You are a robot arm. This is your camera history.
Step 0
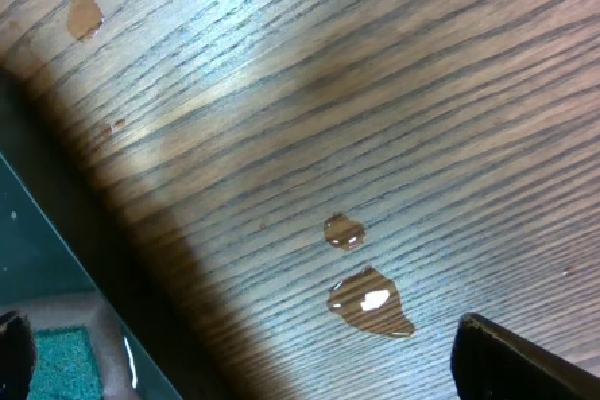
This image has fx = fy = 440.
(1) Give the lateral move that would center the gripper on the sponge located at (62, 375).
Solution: Just about 68 millimeters to the left.
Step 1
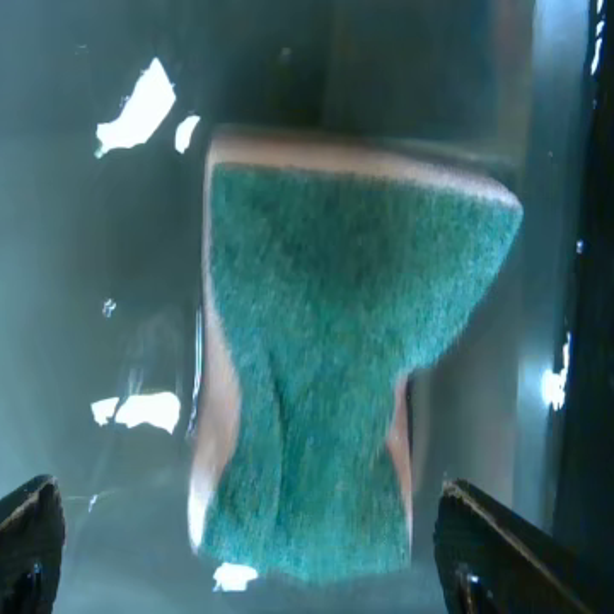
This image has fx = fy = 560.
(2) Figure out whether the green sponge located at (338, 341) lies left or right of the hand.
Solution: Right for the green sponge located at (338, 341).
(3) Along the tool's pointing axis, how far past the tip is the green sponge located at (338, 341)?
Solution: 16 millimeters ahead.
